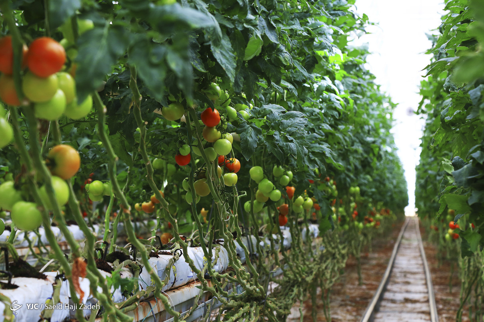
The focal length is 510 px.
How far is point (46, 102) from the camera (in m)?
0.870
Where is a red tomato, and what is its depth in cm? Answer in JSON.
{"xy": [45, 57], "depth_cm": 84.3}
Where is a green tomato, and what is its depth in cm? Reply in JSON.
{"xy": [39, 87], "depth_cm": 85.3}
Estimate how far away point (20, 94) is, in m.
0.866
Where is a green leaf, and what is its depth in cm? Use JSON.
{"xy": [98, 56], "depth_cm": 85.3}
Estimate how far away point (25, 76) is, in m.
0.866
